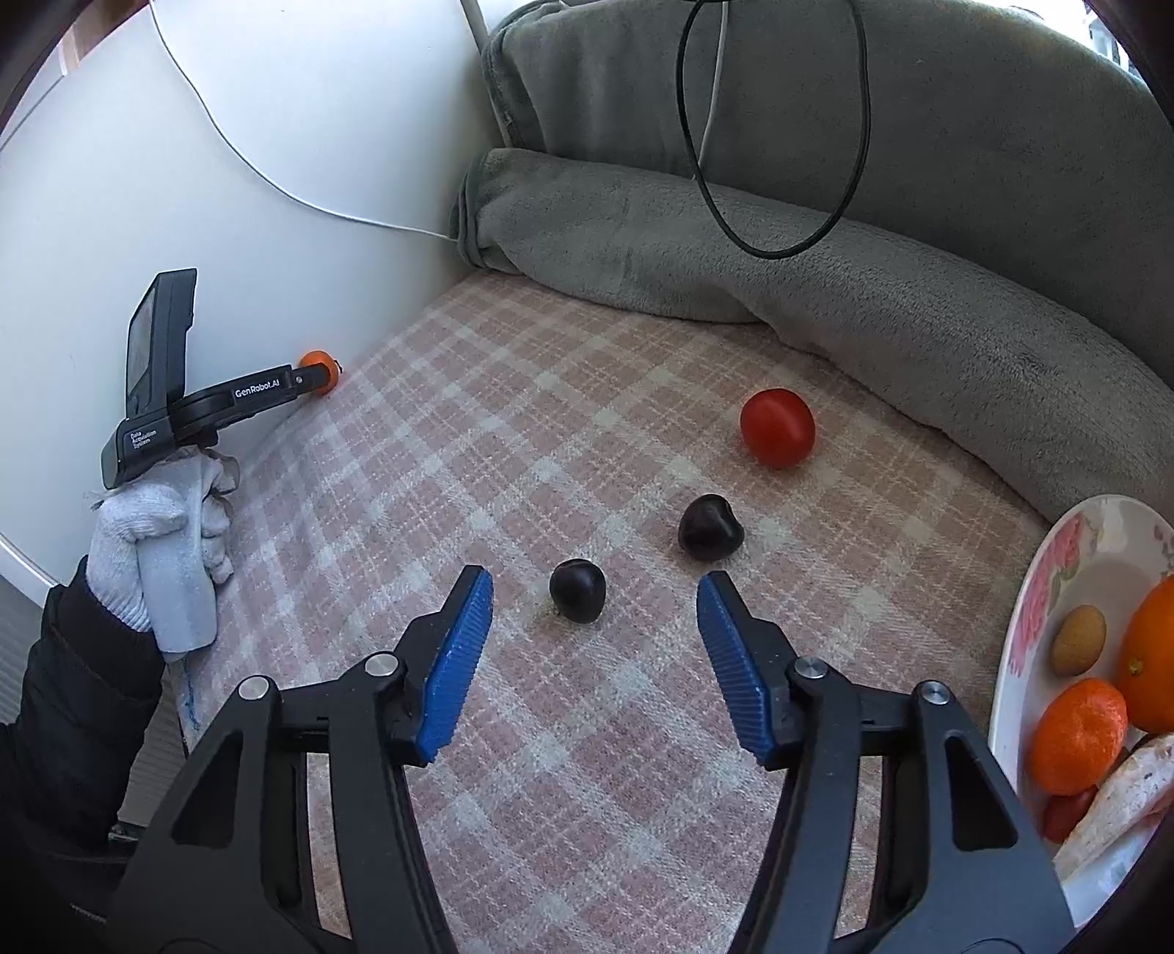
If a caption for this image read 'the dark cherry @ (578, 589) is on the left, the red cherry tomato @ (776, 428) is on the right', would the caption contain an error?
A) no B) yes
A)
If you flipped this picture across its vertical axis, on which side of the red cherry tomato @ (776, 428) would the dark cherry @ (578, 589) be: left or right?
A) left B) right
B)
